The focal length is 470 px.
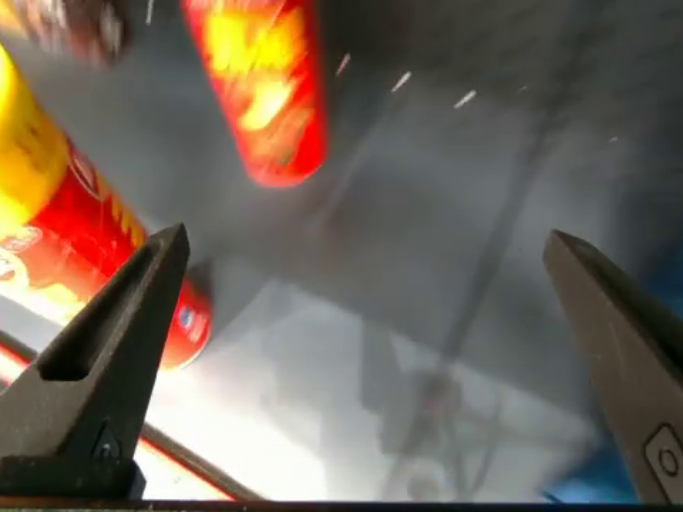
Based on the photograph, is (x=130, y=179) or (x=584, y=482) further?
(x=130, y=179)

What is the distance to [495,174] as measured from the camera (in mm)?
365

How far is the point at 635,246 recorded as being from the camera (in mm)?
336

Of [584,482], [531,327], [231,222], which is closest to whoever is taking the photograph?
[584,482]

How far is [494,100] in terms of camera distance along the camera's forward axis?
0.311 m

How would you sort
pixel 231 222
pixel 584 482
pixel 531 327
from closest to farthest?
pixel 584 482 < pixel 531 327 < pixel 231 222

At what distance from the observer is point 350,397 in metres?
0.302

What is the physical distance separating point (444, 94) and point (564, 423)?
0.228 m

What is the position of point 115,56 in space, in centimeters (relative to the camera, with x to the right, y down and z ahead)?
(-22.2, -19.7, 45.6)

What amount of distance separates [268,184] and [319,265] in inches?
3.55

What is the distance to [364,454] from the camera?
0.934 feet

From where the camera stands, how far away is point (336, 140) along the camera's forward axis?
406 mm

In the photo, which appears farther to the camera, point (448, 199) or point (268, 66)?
point (448, 199)

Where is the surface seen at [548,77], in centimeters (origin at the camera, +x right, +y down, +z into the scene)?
(12.4, -10.7, 28.0)

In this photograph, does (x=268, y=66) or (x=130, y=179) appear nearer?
(x=268, y=66)

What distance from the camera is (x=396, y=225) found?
0.364 meters

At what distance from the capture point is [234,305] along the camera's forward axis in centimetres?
34.1

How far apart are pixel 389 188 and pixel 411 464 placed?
0.206m

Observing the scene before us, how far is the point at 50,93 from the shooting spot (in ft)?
1.550

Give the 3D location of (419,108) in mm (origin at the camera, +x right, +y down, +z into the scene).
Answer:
(58, -110, 349)

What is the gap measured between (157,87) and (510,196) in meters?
0.351

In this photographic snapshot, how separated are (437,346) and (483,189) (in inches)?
5.38

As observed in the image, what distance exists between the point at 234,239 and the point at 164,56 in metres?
0.216
